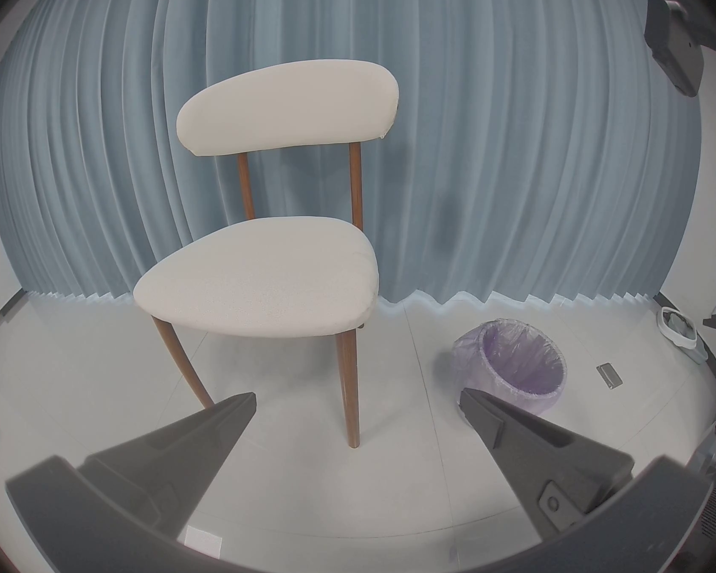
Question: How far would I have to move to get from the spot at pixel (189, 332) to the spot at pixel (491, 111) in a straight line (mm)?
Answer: ~1283 mm

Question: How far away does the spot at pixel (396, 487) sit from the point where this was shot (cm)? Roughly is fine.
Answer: ~38 cm

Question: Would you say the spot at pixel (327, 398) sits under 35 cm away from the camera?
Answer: no

